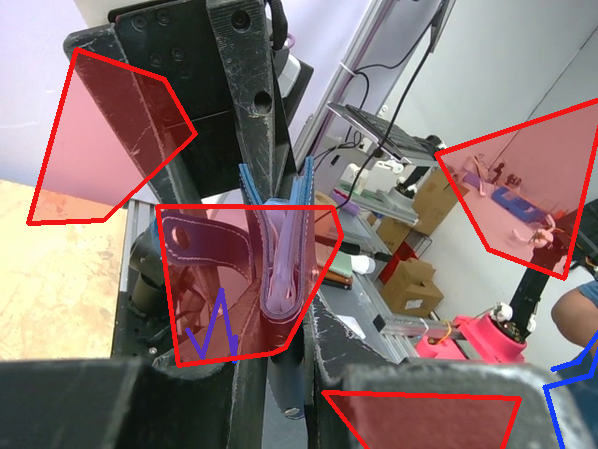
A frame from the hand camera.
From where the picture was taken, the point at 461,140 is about 2.73m away.
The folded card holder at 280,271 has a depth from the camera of 0.11m.
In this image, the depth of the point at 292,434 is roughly 0.47m.
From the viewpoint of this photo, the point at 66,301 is 0.49m away.
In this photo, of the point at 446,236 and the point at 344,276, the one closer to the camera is the point at 344,276.
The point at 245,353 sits 0.09m from the camera.
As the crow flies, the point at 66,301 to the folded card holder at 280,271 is 0.49m.
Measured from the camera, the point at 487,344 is 0.84m away.
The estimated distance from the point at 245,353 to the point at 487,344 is 0.90m.
